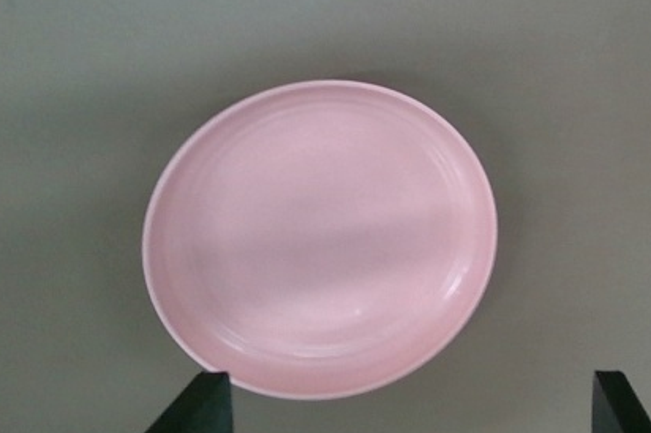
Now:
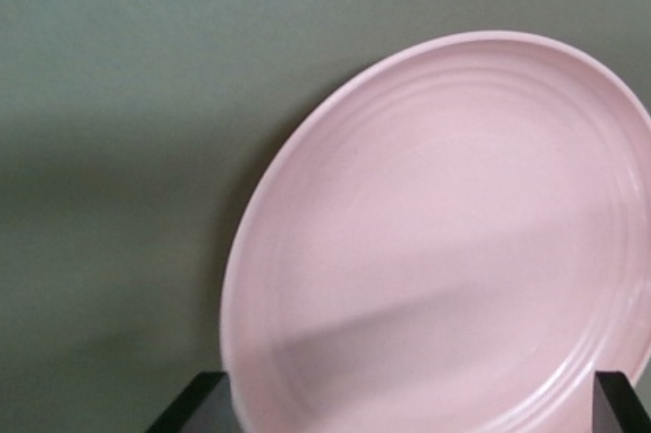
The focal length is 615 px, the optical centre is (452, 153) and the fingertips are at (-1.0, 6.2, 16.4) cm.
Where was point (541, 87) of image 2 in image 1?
[381, 110]
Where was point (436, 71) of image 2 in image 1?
[293, 103]
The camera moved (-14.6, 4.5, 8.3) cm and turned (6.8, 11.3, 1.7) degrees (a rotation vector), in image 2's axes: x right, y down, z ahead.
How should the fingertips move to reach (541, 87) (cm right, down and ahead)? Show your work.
Same point in image 1: (381, 110)
Lens distortion: small
Corrected for the turn = (381, 110) rotated by (-6.8, -11.3, -1.7) degrees = (253, 187)
Shift in x = 253 − 541 = -288 px
Pixels from centre = 253 − 452 = -199 px
Depth = (focal length × move right − pixels from centre × move ahead) / shift = (615 × (-14.6) − (-199) × 8.3) / (-288) = (-8979 − (-1651.7)) / (-288) = -7327.3 / (-288) = 25.4 cm
Right of the camera = (x − centre x) × depth / focal length = (541 − 452) × 25.4 / 615 = 3.7 cm
Down from the camera = (y − centre y) × depth / focal length = (87 − 153) × 25.4 / 615 = -2.7 cm
From the fingertips = (right, down, depth) − fingertips = (3.7, -2.7, 25.4) − (-1.0, 6.2, 16.4) = (4.7, -8.9, 9.0) cm
Between the fingers? no
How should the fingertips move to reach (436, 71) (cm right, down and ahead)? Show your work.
Same point in image 1: (293, 103)
Lens distortion: small
Corrected for the turn = (293, 103) rotated by (-6.8, -11.3, -1.7) degrees = (155, 182)
Shift in x = 155 − 436 = -281 px
Pixels from centre = 155 − 452 = -297 px
Depth = (focal length × move right − pixels from centre × move ahead) / shift = (615 × (-14.6) − (-297) × 8.3) / (-281) = (-8979 − (-2465.1)) / (-281) = -6513.9 / (-281) = 23.2 cm
Right of the camera = (x − centre x) × depth / focal length = (436 − 452) × 23.2 / 615 = -0.6 cm
Down from the camera = (y − centre y) × depth / focal length = (71 − 153) × 23.2 / 615 = -3.1 cm
From the fingertips = (right, down, depth) − fingertips = (-0.6, -3.1, 23.2) − (-1.0, 6.2, 16.4) = (0.4, -9.3, 6.8) cm
Between the fingers? no
